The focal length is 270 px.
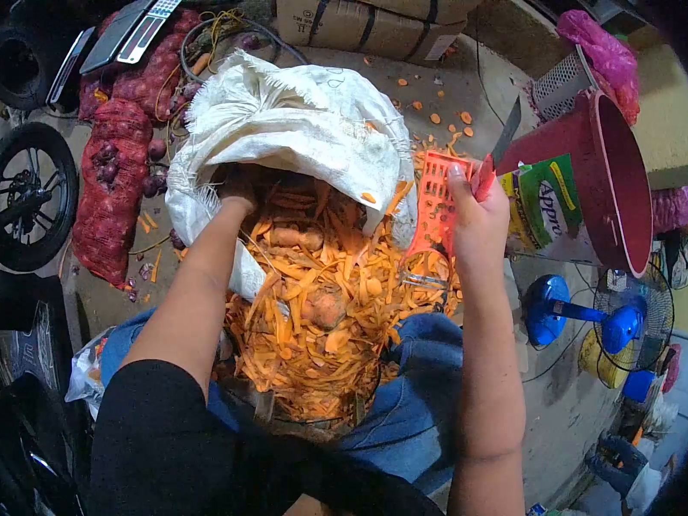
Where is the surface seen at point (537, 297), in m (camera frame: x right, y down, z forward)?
(0.795, 0.156, 0.863)

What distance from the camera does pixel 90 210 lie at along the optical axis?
1.682 ft

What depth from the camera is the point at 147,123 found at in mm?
560

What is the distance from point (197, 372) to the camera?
18.8 cm

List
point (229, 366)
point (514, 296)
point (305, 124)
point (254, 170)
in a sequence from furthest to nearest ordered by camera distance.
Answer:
point (514, 296) → point (229, 366) → point (254, 170) → point (305, 124)

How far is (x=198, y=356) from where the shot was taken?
204 mm

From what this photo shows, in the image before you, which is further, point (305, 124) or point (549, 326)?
point (549, 326)

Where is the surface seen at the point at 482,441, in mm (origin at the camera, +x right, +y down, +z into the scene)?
(153, 194, 204)

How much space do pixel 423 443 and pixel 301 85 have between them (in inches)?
23.64

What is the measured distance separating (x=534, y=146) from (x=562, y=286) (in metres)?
0.688

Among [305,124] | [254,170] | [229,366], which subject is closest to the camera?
[305,124]

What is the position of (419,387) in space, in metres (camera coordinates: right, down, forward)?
(0.115, 0.191, 0.350)

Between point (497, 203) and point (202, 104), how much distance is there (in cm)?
51.7

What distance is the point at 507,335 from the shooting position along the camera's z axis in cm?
20.2

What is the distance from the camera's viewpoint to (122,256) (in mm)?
610

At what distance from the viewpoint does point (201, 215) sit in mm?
461

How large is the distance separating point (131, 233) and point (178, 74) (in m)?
0.578

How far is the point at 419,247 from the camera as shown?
24.1 centimetres

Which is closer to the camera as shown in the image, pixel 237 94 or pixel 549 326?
pixel 237 94

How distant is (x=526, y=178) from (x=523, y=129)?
0.633 meters

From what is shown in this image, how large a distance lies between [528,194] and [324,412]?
85.1cm

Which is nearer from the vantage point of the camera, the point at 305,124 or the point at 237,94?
the point at 305,124

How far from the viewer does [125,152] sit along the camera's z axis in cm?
54.2
